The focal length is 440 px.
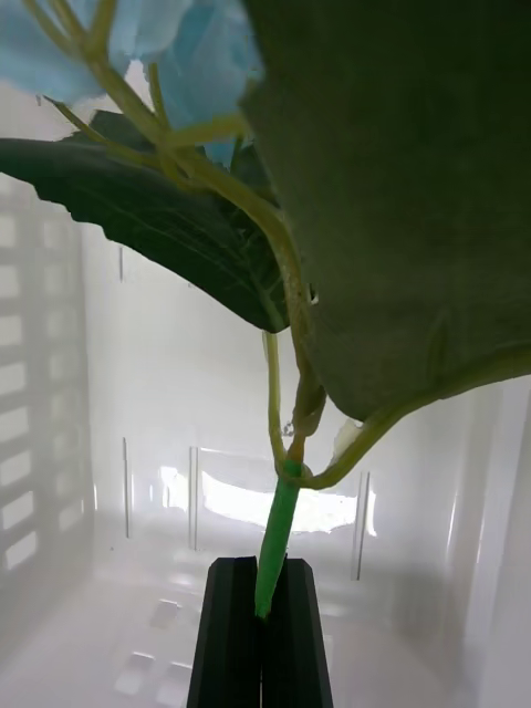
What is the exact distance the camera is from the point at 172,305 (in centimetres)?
26.3

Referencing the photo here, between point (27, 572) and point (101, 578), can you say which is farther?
point (101, 578)

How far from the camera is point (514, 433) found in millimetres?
214

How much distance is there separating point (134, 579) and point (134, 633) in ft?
0.130

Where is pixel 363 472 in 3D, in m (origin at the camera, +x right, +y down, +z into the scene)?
(0.059, 0.070, 0.254)

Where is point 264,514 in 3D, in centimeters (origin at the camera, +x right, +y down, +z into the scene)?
(0.1, 10.2, 27.4)

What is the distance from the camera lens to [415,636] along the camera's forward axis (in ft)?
0.857

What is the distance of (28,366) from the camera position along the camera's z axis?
238 mm

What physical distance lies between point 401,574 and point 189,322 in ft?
0.651

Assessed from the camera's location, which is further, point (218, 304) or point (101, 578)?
point (101, 578)

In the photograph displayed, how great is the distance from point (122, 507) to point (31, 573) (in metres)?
0.064

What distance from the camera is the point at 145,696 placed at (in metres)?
0.232

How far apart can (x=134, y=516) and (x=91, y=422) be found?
0.072 metres

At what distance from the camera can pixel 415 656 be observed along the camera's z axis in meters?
0.250

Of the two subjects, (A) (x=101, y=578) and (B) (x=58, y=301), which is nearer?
(B) (x=58, y=301)

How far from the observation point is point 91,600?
0.943ft

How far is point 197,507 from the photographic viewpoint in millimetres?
285

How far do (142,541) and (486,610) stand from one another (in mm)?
219

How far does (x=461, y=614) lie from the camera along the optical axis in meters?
0.245

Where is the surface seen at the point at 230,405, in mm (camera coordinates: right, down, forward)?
(-20, 31, 266)
